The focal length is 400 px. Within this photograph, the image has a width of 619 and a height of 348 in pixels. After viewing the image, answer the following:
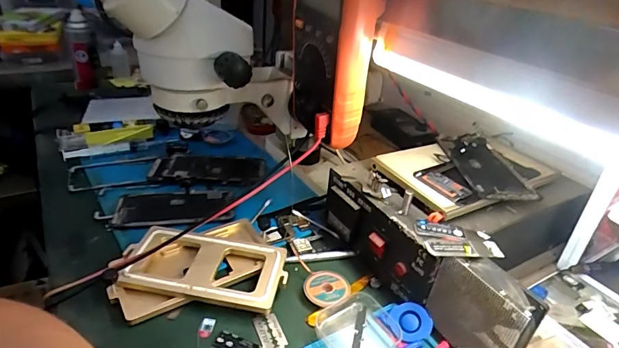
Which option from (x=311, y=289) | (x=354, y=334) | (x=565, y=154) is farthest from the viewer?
(x=565, y=154)

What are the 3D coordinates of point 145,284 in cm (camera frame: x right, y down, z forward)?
(-15.6, 10.5, 38.3)

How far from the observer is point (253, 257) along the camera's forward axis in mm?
429

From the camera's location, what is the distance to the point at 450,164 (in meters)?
0.434

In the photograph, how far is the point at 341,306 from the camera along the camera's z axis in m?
0.387

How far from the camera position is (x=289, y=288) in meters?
0.411

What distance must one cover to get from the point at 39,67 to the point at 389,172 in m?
0.758

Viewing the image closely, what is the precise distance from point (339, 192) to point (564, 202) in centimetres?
24.0

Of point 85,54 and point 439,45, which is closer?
point 439,45

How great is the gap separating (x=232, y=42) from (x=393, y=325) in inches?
12.43

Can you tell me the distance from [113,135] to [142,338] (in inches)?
14.58

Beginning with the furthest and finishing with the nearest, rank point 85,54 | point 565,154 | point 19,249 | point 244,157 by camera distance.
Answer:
point 19,249, point 85,54, point 244,157, point 565,154

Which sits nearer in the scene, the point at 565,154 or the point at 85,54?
the point at 565,154

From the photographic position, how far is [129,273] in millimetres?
384

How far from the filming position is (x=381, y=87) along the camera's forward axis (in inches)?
31.04

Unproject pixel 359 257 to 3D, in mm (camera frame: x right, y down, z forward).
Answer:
(56, 95, 456)

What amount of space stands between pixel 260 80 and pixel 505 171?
0.304 meters

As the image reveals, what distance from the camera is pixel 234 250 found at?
1.407 ft

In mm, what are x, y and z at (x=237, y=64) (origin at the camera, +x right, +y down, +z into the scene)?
(-74, -114, 417)

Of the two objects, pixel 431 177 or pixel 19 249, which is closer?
pixel 431 177

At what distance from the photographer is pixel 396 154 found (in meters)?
0.461

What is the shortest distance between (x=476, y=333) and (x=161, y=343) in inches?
10.50

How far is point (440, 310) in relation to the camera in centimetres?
36.5
